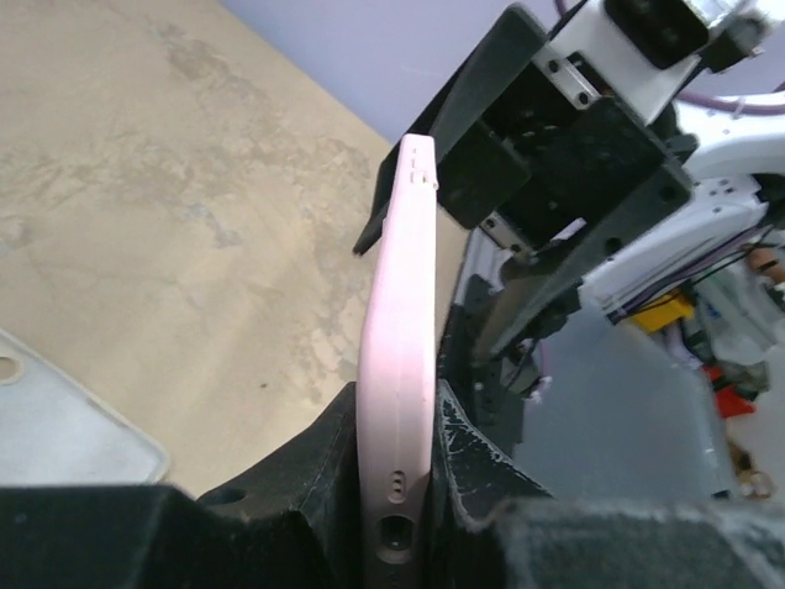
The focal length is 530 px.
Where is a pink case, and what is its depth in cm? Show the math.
Pixel: (395, 358)
Edge pixels: (360, 363), (435, 363)
Apparent size = 435 − 360 = 75 px
Actual size ≈ 1.2 cm
Distance = focal length × actual size ÷ apparent size = 530 × 1.2 ÷ 75 = 8.5 cm
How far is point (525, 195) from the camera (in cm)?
27.3
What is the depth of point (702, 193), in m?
0.506
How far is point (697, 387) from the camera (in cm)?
99.3
